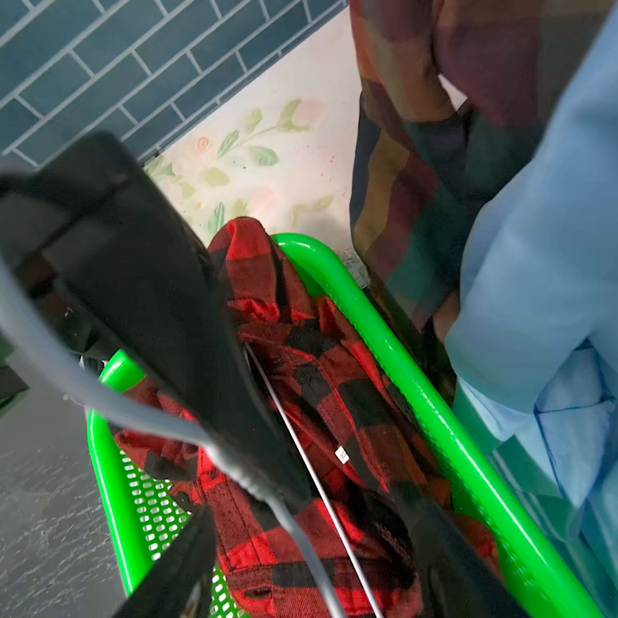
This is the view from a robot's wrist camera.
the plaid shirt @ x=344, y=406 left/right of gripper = right
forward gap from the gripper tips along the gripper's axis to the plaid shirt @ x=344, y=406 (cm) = 11.4
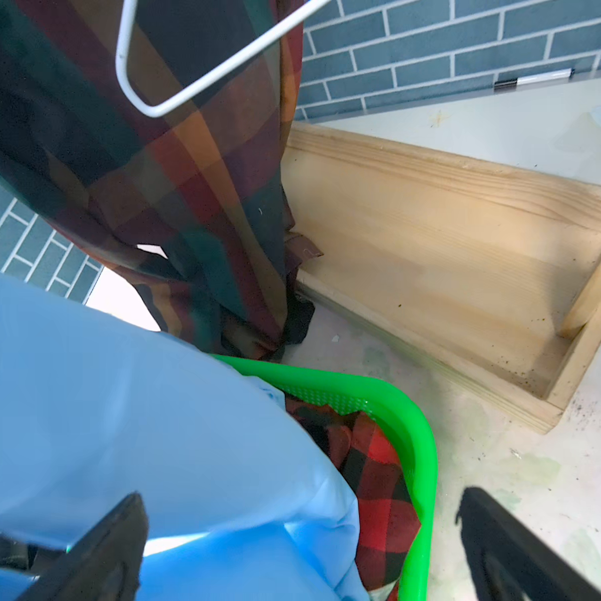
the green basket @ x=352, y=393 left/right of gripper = right
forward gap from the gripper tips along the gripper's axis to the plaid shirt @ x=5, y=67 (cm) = 26.5
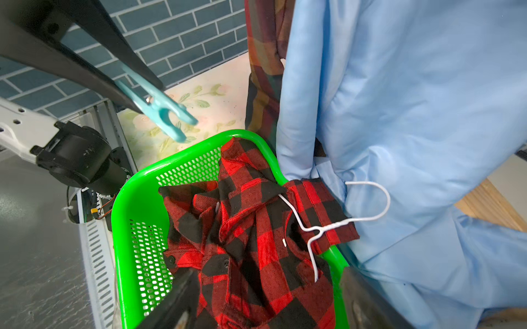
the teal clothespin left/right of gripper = left
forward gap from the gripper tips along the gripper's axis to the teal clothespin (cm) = 5.7
